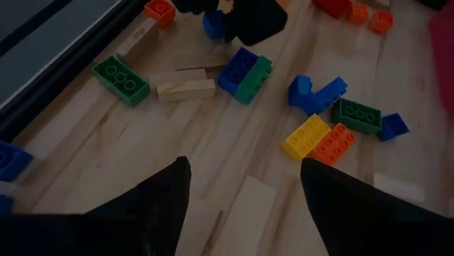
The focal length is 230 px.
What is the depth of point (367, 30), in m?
0.436
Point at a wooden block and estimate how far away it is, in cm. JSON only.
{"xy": [237, 242], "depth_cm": 24.9}
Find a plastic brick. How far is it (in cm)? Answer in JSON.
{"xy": [303, 139], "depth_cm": 29.3}
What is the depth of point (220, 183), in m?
0.271
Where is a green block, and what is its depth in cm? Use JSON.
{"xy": [112, 72], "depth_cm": 28.7}
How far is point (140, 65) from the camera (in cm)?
31.8
